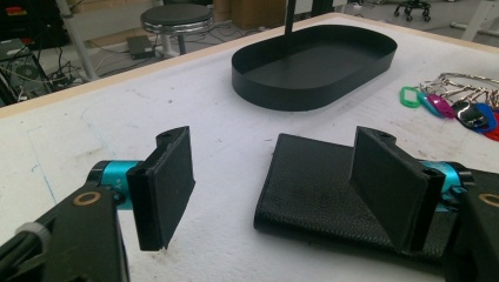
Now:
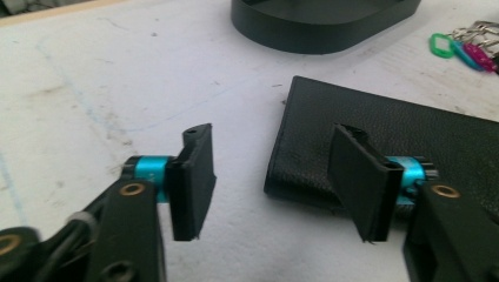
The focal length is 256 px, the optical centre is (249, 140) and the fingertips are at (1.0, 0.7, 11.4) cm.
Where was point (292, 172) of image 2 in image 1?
[274, 212]
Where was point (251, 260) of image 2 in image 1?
out of view
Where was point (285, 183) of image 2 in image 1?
[270, 221]
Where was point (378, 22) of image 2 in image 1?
[357, 79]
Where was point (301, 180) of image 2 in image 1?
[281, 218]
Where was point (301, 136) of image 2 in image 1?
[283, 183]
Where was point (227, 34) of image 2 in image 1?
[229, 97]
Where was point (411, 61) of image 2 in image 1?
[383, 112]
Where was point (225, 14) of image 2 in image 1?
[227, 80]
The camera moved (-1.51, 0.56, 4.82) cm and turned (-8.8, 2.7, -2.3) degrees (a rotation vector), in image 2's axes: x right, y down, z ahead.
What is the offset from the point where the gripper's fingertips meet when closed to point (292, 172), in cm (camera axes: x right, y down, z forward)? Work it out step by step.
Same point in image 1: (274, 212)
Lens distortion: small
Without the rotation = (274, 212) rotated by (8.8, -2.7, 2.3) degrees = (259, 172)
Parallax in x = 259 - 292 = -33 px
Pixels from centre = 259 - 249 = 10 px
Depth = (focal length × move right - pixels from centre × move ahead) / parallax = (256 × (-1.51) - 10 × 4.82) / (-33) = (-386.56 - 48.2) / (-33) = -434.76 / (-33) = 13.2 cm
Right of the camera = (x - centre x) × depth / focal length = (292 - 249) × 13.2 / 256 = 2.2 cm
Down from the camera = (y - centre y) × depth / focal length = (172 - 140) × 13.2 / 256 = 1.6 cm
Offset = (right, down, depth) - fingertips = (2.2, 1.6, 13.2) - (1.0, 0.7, 11.4) = (1.2, 0.9, 1.8) cm
Between the fingers? maybe
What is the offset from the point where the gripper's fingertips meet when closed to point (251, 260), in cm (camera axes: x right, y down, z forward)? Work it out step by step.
Same point in image 1: out of view, so can't triangulate
Estimated depth ≈ 12.2 cm
Right of the camera = (x - centre x) × depth / focal length = (251 - 249) × 12.2 / 256 = 0.1 cm
Down from the camera = (y - centre y) × depth / focal length = (260 - 140) × 12.2 / 256 = 5.7 cm
Offset = (right, down, depth) - fingertips = (0.1, 5.7, 12.2) - (1.0, 0.7, 11.4) = (-0.9, 5.0, 0.8) cm
Between the fingers? no
